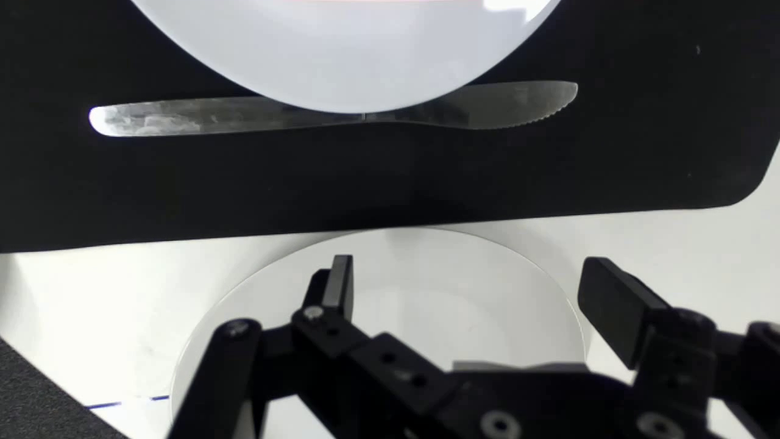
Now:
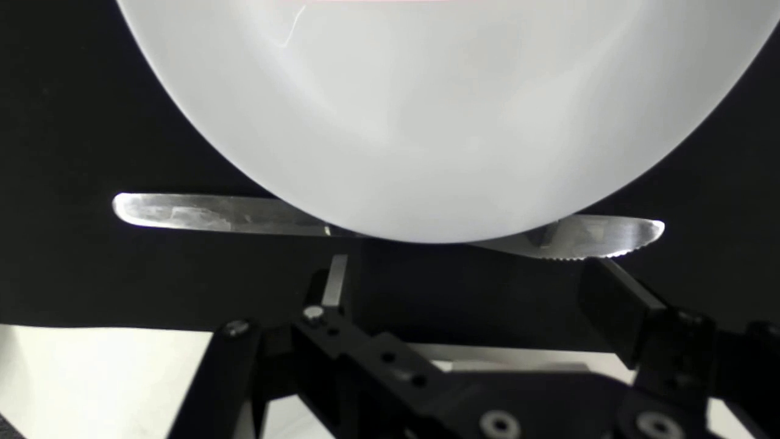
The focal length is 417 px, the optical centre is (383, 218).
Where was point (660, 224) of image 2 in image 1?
[574, 85]
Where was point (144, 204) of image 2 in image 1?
[119, 115]
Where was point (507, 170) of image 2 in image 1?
[431, 38]
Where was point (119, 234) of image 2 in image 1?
[98, 148]
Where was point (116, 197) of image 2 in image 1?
[91, 112]
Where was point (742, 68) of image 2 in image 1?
out of view
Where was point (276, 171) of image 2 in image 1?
[231, 58]
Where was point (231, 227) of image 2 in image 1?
[201, 129]
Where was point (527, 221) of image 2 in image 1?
[454, 81]
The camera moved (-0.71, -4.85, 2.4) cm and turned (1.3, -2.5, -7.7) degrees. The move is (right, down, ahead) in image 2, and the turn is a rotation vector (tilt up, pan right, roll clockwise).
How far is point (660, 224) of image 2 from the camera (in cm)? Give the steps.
Match in image 1: (574, 85)
Lens distortion: small
Without the rotation = (574, 85) rotated by (-1.3, 2.5, 7.7) degrees = (611, 121)
Shift in y = 121 - 224 = -103 px
Pixels from centre = 121 - 218 = -97 px
Depth = (focal length * move down - pixels from centre * move ahead) / shift = (417 * (-4.85) - (-97) * 2.4) / (-103) = (-2022.45 - (-232.8)) / (-103) = -1789.65 / (-103) = 17.4 cm
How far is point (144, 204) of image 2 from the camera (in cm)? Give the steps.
Match in image 1: (119, 115)
Lens distortion: small
Without the rotation = (119, 115) rotated by (-1.3, 2.5, 7.7) degrees = (160, 95)
Shift in y = 95 - 204 = -109 px
Pixels from centre = 95 - 218 = -123 px
Depth = (focal length * move down - pixels from centre * move ahead) / shift = (417 * (-4.85) - (-123) * 2.4) / (-109) = (-2022.45 - (-295.2)) / (-109) = -1727.25 / (-109) = 15.8 cm
